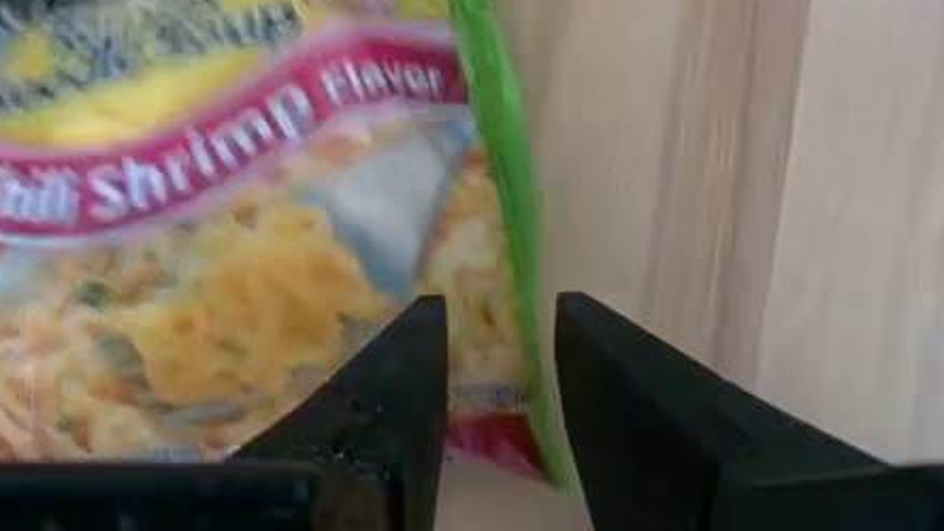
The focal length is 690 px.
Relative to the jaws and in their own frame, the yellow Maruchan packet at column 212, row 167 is 50 millimeters left, 18 millimeters up and 23 millimeters forward.
